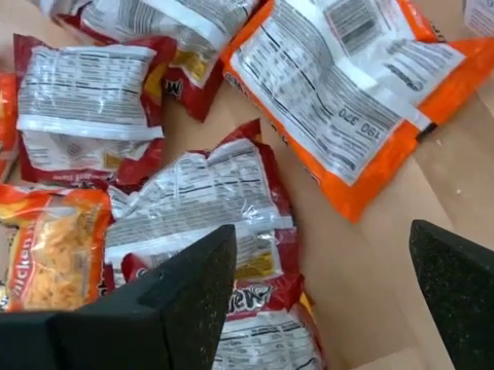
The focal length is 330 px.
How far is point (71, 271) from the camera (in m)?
0.226
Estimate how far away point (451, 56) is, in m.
0.164
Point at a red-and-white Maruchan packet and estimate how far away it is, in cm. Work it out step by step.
Pixel: (90, 93)
Endpoints: (19, 110), (161, 112)
Apparent span = √((161 - 19)² + (112 - 110)²) = 142 px
Actual span ≈ 10.4 cm
Depth = focal length × actual span / apparent span = 330 × 10.4 / 142 = 24.2 cm
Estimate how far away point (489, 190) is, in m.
0.181
